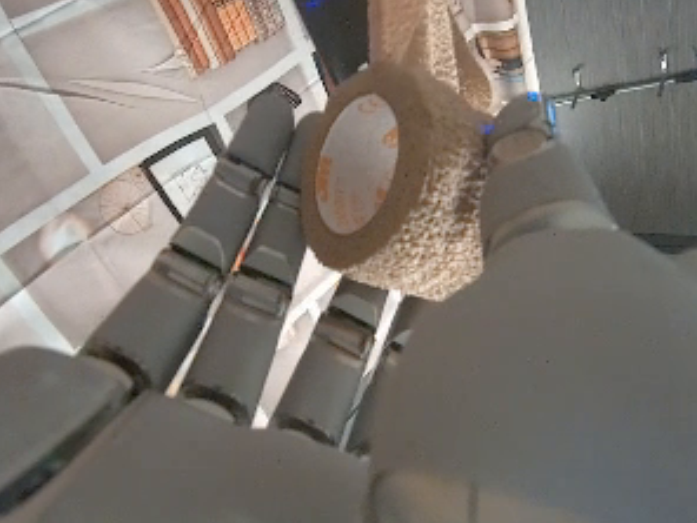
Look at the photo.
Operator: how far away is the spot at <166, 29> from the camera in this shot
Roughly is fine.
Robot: 658 millimetres
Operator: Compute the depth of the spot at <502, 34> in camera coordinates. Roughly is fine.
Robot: 1130 millimetres
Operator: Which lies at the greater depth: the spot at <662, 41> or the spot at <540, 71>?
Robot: the spot at <540, 71>
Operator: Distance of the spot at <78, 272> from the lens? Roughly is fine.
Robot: 585 millimetres
